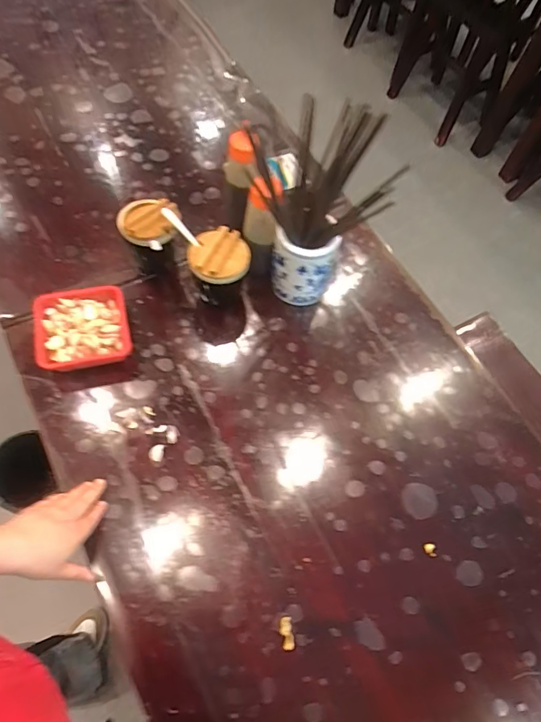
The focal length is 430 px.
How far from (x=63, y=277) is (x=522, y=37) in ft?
7.269

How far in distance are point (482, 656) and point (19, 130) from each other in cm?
118.9

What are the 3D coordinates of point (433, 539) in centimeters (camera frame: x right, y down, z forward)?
(22.3, 24.7, 56.5)

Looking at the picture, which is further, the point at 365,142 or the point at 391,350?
the point at 391,350

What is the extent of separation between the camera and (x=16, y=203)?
0.761 m

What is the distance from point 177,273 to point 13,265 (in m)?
0.272

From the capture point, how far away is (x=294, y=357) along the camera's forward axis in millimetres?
698

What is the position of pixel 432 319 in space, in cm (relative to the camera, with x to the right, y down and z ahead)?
(27.3, -6.3, 74.5)

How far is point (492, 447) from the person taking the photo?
0.640 meters

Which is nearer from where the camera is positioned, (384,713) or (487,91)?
(384,713)

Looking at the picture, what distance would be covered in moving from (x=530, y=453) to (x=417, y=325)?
262mm

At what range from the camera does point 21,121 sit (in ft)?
3.015

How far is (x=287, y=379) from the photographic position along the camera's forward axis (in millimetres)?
674

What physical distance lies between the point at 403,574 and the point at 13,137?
1034mm

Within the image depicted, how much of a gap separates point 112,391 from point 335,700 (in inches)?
19.92

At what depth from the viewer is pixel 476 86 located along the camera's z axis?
2.022 m

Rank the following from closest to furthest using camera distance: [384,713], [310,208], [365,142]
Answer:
[384,713] < [365,142] < [310,208]

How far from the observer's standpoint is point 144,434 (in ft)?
1.999

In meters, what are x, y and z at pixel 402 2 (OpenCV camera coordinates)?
(0.620, -1.657, 2.273)

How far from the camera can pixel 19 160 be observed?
82.8 cm

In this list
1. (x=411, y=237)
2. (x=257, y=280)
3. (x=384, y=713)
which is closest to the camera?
(x=384, y=713)

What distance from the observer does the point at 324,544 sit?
0.555 metres
